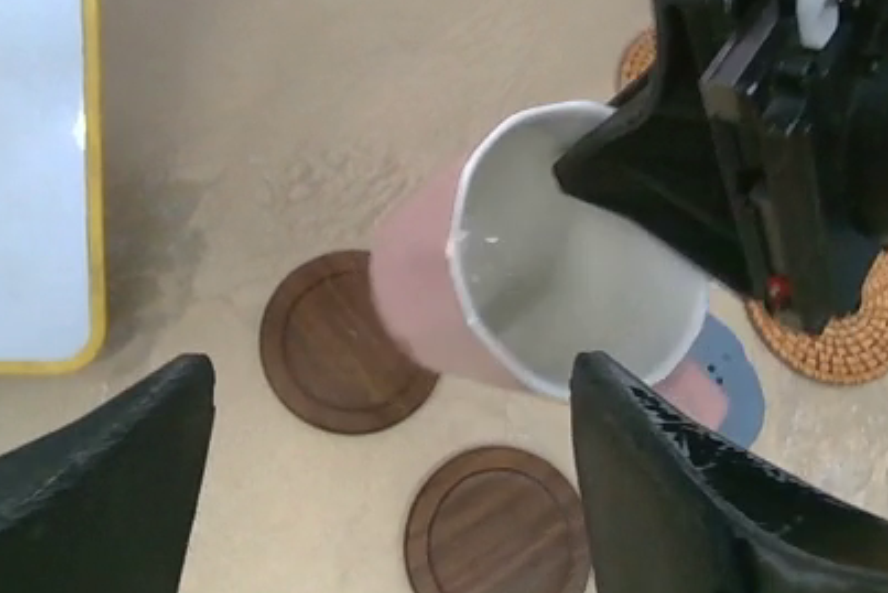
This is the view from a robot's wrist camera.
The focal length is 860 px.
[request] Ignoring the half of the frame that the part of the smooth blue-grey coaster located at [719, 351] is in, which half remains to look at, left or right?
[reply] Left.
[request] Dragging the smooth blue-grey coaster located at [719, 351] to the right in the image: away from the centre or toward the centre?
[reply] Away from the centre.
